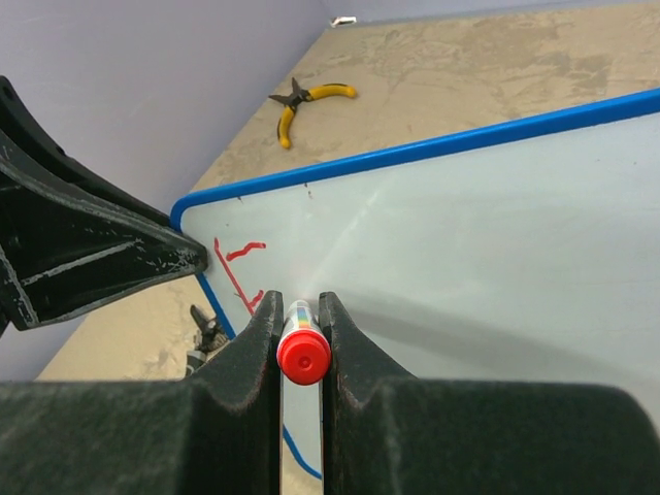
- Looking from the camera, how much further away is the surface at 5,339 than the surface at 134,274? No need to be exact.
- 319 millimetres
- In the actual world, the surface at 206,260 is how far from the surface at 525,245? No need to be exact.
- 143 millimetres
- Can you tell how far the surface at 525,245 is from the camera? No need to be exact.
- 155 millimetres
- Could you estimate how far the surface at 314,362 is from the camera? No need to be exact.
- 94 millimetres
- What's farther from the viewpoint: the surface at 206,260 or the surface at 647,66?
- The surface at 647,66
